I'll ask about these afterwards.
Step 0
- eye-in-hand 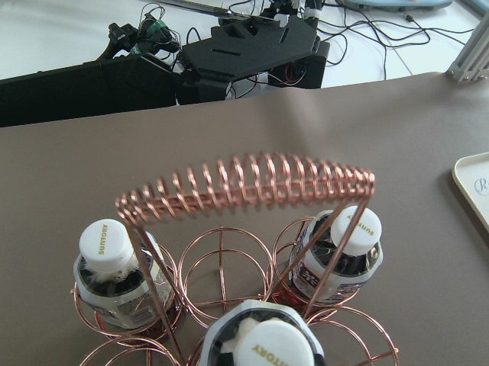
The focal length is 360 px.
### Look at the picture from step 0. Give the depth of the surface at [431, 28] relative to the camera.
920 mm

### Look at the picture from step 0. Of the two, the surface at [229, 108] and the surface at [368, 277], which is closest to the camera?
the surface at [368, 277]

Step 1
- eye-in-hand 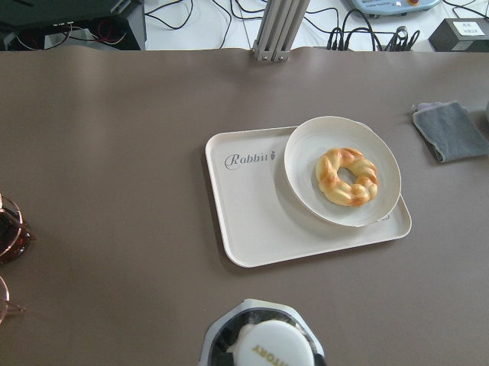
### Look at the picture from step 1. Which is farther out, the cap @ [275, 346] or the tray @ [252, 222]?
the tray

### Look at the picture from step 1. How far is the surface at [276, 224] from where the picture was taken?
527 mm

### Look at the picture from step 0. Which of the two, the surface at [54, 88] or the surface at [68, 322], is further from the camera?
the surface at [54, 88]

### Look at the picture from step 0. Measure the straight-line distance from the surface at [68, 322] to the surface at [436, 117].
618 mm

